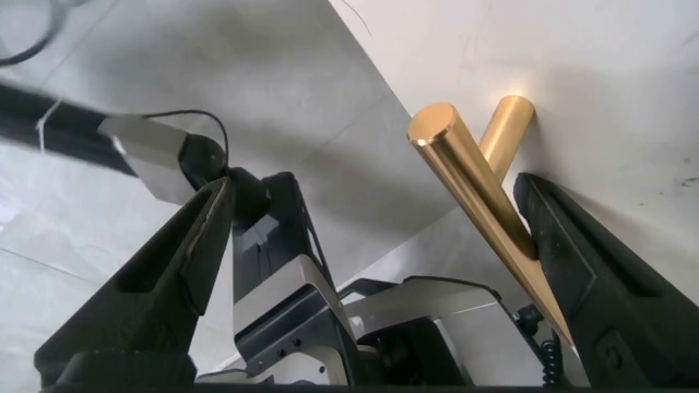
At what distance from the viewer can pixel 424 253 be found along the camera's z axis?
0.954m

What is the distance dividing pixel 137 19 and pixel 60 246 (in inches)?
20.03

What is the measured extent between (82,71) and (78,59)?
0.067 ft

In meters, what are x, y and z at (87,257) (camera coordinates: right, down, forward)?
(-0.570, 0.135, 0.775)

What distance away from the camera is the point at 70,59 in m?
0.580

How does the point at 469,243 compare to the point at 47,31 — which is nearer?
the point at 47,31

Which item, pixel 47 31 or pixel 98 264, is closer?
pixel 47 31

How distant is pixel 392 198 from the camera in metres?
0.866

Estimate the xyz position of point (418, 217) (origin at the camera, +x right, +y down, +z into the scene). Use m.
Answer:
(0.182, 0.057, 0.921)

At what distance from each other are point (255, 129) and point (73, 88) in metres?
0.310

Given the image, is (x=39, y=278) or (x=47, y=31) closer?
(x=47, y=31)

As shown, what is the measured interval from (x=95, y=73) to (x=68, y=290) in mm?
529

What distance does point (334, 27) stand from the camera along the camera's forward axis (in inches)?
24.10

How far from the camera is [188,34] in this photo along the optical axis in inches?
23.12

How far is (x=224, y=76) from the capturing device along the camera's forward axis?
63.6 centimetres

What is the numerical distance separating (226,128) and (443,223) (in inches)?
23.16

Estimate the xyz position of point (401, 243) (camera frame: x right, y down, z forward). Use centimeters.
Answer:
(14.6, 13.3, 98.4)

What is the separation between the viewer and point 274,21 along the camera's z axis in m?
0.594

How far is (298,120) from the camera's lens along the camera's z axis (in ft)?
2.322

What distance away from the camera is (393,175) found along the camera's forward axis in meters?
0.825

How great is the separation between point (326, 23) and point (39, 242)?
0.735 meters
